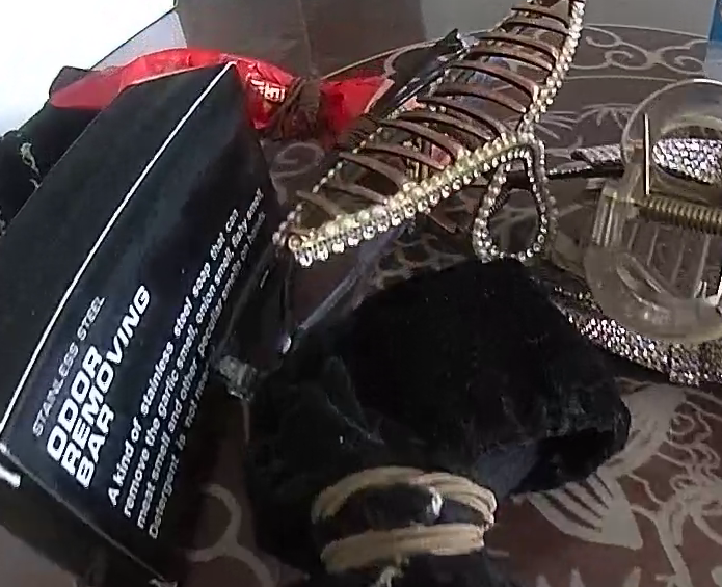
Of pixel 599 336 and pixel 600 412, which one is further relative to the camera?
pixel 599 336

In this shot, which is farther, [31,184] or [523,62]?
[31,184]

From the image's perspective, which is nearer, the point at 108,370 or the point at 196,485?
the point at 108,370

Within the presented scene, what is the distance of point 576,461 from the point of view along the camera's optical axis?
0.335 feet

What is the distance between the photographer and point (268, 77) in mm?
182

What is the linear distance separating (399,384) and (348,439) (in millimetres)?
12

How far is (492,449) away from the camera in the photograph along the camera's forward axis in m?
0.090

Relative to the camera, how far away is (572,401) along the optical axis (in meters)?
0.095

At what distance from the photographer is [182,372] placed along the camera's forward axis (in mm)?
125

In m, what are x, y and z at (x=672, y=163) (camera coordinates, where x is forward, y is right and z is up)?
(0.103, 0.053, 0.025)

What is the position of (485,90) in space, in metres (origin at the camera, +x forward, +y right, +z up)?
(0.134, 0.025, 0.045)

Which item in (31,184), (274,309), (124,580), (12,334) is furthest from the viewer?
(31,184)

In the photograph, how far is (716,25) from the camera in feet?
0.621

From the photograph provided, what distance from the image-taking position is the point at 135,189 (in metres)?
0.110

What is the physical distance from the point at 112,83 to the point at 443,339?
0.131 m

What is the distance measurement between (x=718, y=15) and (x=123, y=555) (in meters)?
0.234

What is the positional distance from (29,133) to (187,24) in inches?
6.33

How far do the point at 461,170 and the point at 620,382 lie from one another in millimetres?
58

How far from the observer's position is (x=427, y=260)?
167 millimetres

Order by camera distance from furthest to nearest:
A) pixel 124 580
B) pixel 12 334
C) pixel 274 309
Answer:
pixel 274 309
pixel 124 580
pixel 12 334

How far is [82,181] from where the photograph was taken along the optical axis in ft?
0.381

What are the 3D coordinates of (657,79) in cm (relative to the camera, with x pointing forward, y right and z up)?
(21.7, 10.6, 8.7)
